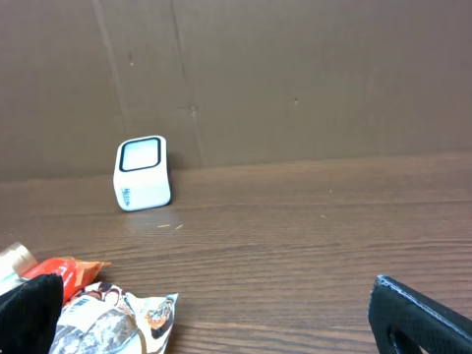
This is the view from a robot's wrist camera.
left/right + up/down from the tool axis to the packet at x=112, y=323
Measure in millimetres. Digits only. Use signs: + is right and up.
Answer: [-88, -159]
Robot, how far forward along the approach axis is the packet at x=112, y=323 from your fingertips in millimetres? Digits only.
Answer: 125
